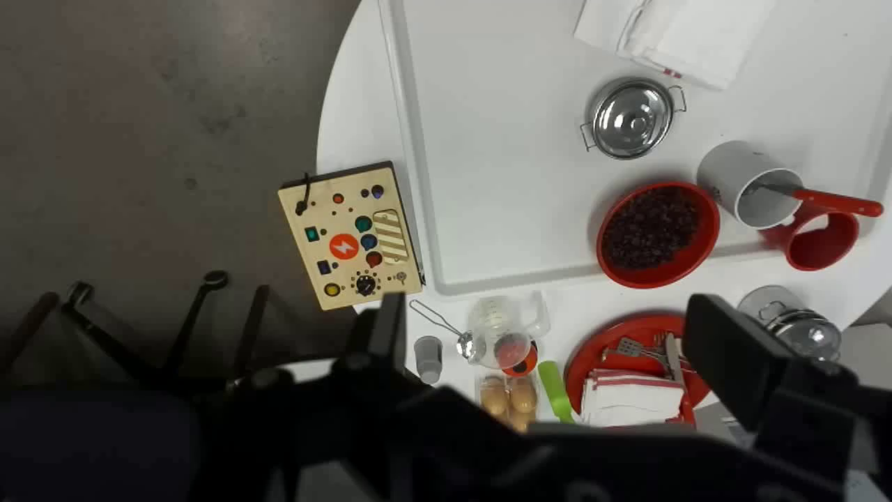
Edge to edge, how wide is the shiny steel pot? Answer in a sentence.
I'd estimate 10.1 cm.
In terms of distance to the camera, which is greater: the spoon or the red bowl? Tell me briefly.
Looks like the red bowl.
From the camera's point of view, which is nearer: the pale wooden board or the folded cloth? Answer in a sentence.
It's the folded cloth.
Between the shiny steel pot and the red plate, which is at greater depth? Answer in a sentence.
That's the red plate.
